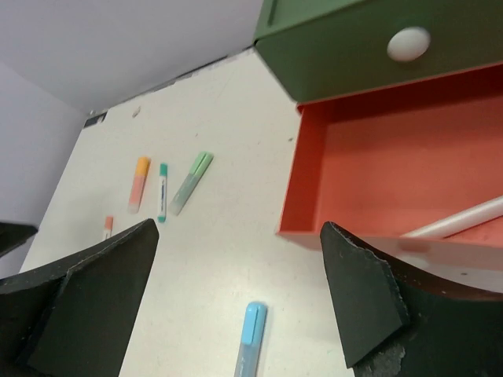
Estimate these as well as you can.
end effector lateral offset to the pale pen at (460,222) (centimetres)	15.6 to the right
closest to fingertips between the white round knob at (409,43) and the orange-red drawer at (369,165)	white round knob
